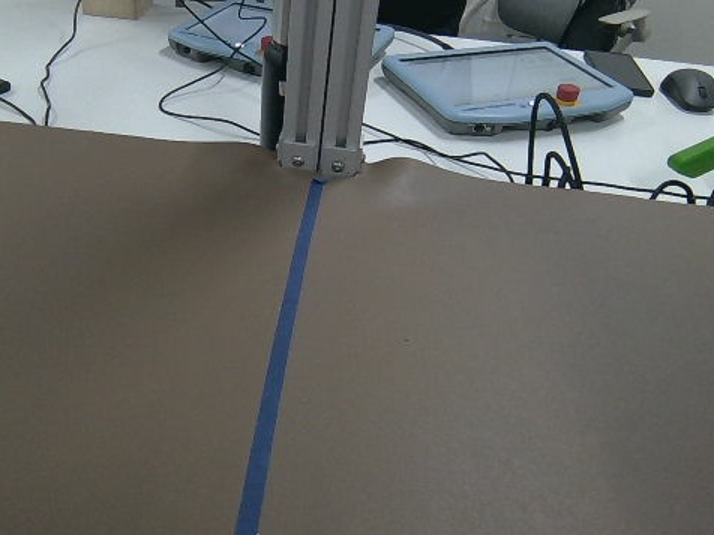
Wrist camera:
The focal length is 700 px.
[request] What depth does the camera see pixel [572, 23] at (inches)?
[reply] about 83.5in
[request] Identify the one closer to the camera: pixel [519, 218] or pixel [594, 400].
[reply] pixel [594, 400]
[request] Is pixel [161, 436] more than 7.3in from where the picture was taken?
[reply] yes
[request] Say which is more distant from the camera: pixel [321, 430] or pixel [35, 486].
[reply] pixel [321, 430]
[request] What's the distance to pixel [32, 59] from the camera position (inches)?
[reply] about 38.5in
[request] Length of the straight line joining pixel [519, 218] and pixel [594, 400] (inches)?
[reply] about 7.5in
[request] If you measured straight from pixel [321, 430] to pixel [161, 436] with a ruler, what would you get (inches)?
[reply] about 3.2in
